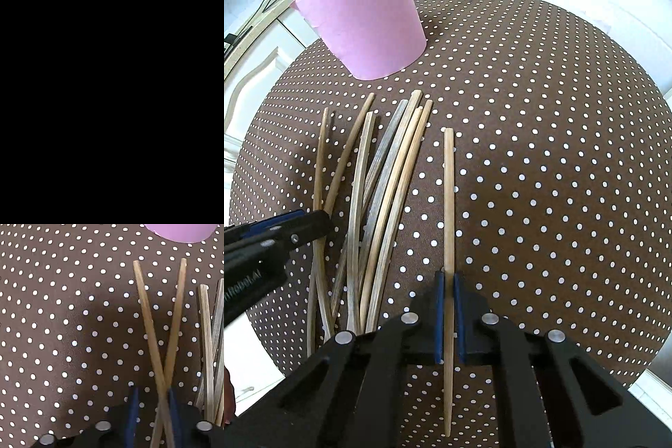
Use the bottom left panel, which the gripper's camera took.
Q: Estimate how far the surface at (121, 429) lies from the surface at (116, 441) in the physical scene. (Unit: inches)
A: 0.3 in
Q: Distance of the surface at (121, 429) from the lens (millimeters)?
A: 81 mm
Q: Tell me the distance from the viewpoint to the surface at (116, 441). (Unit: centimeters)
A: 7.4 cm
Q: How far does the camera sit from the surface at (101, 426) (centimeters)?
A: 8.2 cm
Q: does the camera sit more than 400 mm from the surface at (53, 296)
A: Nope
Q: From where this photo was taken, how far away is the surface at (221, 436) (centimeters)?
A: 6.1 cm
